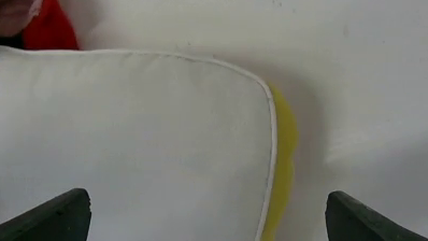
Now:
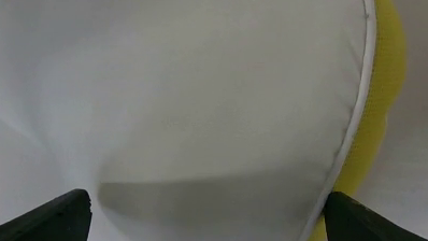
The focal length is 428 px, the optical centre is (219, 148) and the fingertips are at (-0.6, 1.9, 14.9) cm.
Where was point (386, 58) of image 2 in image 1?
[284, 125]
